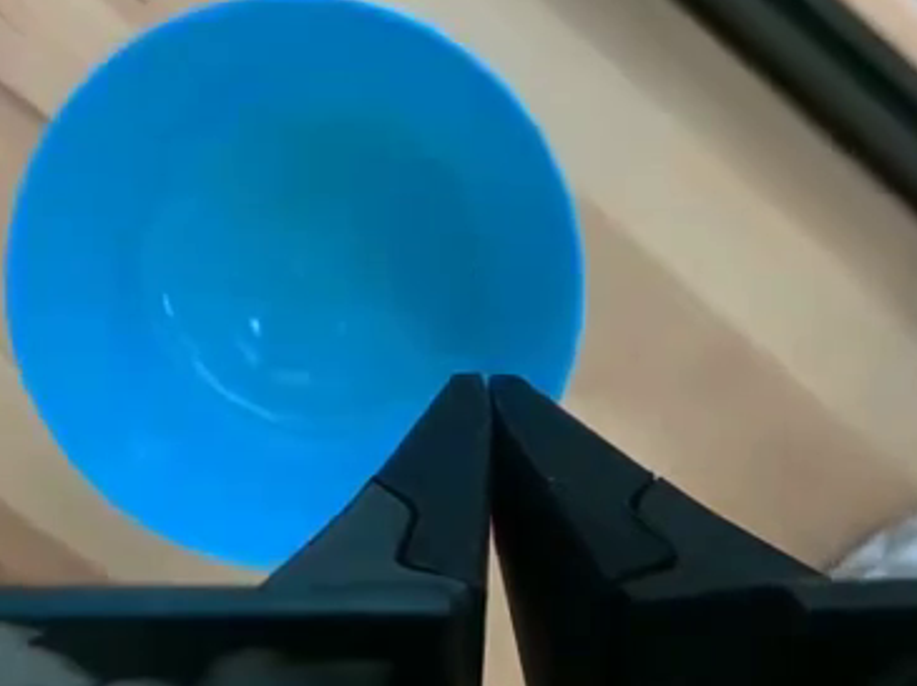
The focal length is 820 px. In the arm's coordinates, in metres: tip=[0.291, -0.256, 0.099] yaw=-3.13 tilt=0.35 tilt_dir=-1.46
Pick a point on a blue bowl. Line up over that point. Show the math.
Blue bowl: pixel (292, 250)
Where the gripper would land: (481, 349)
Error right in the picture ≈ -0.049 m
Error up in the picture ≈ 0.025 m
Picture right, in the arm's axes = (cos(yaw), sin(yaw)) = (cos(-3.13), sin(-3.13)) = (-1.000, -0.012)
Picture up, in the arm's axes = (-sin(yaw), cos(yaw)) = (0.012, -1.000)
Move = error right · picture right + error up · picture up = -0.049 · (-1.000, -0.012) + 0.025 · (0.012, -1.000) = (0.049, -0.024) m
New position = tip + move = (0.291, -0.256) + (0.049, -0.024) = (0.340, -0.280) m
Distance to move = √(0.049² + (-0.024)²) = 0.055 m
Already lined up (within 0.02 m)? 0.055 ≥ 0.02, so no
